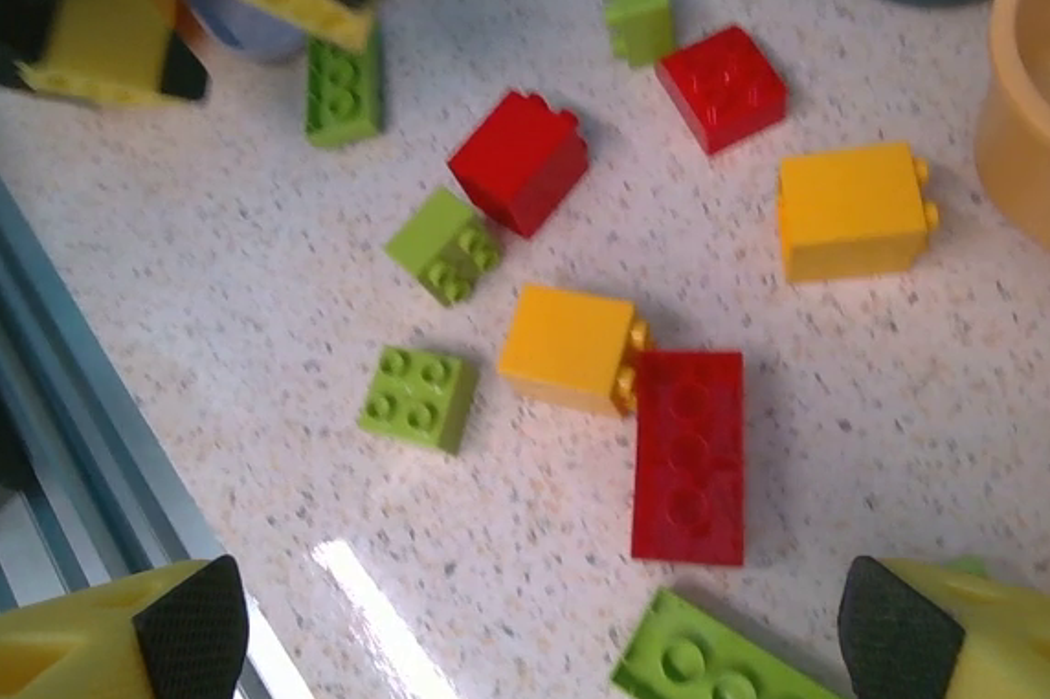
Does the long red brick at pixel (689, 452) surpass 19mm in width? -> Yes
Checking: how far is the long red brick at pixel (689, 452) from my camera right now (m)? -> 0.214
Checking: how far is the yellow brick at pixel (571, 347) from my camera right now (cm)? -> 22.5
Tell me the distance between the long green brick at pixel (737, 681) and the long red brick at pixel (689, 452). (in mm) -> 64
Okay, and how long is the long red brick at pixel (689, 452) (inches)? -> 2.5
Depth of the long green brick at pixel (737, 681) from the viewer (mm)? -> 199
